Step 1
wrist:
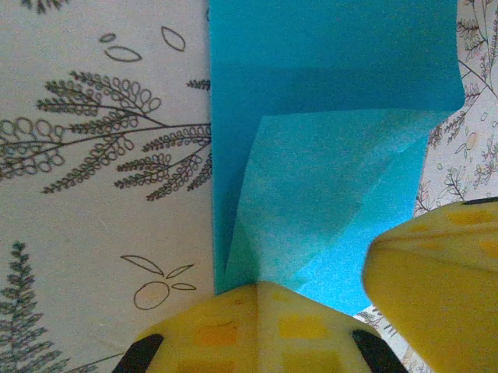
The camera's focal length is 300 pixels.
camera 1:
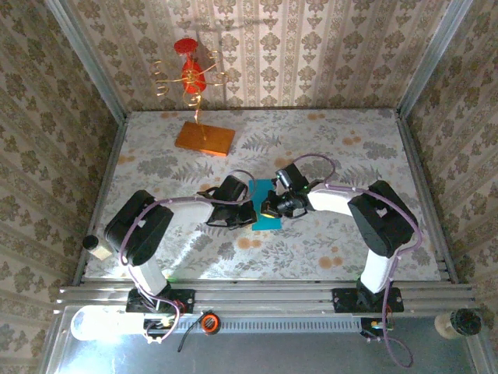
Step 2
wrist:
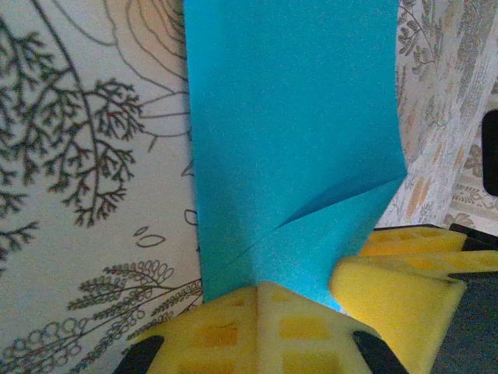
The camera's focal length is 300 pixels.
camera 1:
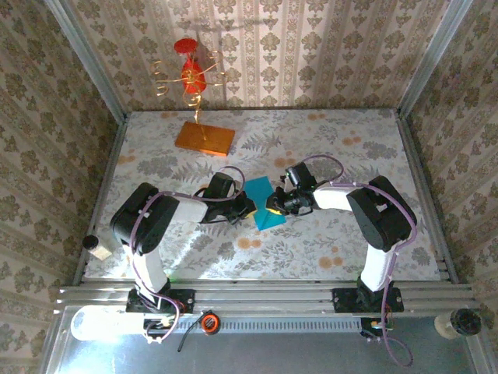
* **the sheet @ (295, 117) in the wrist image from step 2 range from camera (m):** 0.084
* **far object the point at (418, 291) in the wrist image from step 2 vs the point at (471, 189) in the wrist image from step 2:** point at (471, 189) in the wrist image from step 2
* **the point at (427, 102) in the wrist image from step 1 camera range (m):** 0.113
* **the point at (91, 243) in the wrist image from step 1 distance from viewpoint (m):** 0.062
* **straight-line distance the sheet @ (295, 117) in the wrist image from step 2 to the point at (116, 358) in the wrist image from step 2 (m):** 0.071
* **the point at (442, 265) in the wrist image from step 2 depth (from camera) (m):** 0.102
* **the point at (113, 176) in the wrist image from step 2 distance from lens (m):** 0.049
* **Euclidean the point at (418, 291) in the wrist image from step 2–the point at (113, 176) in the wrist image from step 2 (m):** 0.093
